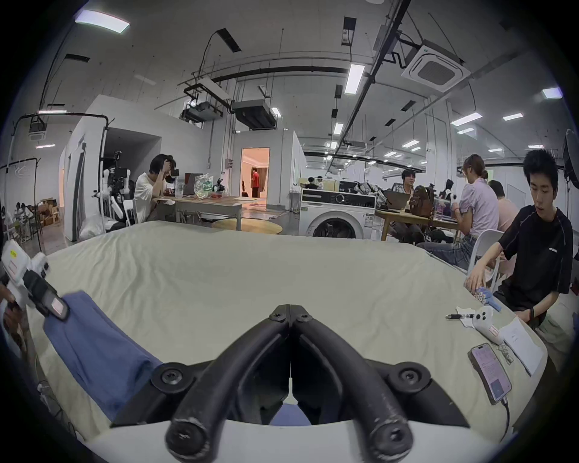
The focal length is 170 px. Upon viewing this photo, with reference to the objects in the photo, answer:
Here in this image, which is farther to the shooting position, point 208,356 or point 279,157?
point 279,157

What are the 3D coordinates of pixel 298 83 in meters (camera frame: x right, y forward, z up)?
(0.357, 4.830, 5.557)

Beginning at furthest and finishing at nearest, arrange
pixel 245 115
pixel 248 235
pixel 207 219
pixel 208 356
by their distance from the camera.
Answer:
1. pixel 245 115
2. pixel 207 219
3. pixel 248 235
4. pixel 208 356

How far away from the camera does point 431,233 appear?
2.955 meters

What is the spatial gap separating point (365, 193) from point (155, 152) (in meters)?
5.392

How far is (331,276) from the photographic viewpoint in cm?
52.2

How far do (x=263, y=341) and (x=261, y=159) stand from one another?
6.849 meters

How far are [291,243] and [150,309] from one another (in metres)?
0.684

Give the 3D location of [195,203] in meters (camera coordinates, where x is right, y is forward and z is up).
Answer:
(-0.693, 1.137, 0.210)

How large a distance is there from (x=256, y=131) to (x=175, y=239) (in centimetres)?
629.2

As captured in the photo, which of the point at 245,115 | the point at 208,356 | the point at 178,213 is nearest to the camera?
the point at 208,356

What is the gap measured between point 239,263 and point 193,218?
12.222 feet

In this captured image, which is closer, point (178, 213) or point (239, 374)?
point (239, 374)

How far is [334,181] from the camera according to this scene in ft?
22.843

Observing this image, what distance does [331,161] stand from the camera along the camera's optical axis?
7.089m

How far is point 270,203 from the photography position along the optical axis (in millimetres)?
6312

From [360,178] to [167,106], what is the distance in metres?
8.457

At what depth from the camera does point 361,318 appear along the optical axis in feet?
1.081

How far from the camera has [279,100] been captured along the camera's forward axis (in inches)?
231.77

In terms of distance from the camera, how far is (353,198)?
123.0 centimetres

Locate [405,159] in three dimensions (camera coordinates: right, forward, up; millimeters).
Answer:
(5496, 6450, 3398)

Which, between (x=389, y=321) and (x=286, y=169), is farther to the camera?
(x=286, y=169)

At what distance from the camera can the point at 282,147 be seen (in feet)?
19.026
